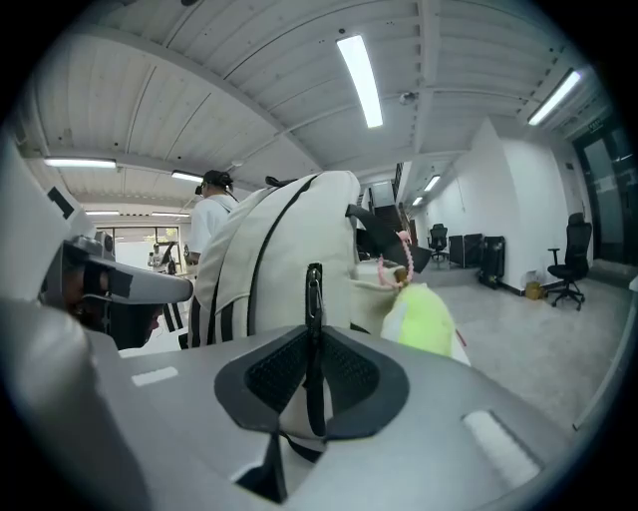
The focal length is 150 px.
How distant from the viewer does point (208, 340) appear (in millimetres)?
148

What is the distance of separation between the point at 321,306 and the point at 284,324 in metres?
0.035

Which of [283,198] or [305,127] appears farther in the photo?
[305,127]

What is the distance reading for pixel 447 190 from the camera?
310.1 centimetres

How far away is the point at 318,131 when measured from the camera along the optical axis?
2020 mm

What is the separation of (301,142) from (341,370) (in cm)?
297.6

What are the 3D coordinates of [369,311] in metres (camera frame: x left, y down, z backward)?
(-0.044, 0.050, -0.119)

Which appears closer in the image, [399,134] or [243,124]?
[243,124]

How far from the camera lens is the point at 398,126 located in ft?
6.127

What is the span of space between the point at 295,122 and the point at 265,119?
504 mm

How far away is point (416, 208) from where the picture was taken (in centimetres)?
445.6

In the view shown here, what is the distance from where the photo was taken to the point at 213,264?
179 mm

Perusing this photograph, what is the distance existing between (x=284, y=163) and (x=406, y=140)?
2461 millimetres

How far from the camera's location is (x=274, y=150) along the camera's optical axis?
2327mm

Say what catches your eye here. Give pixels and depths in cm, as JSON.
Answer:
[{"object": "backpack", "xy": [290, 249], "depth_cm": 13.7}, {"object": "yellow-green plush charm", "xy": [419, 320], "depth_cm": 8.7}]

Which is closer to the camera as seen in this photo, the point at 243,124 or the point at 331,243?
the point at 331,243

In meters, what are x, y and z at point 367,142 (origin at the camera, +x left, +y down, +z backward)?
(-0.923, -2.078, -2.346)

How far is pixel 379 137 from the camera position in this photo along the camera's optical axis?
7.208ft
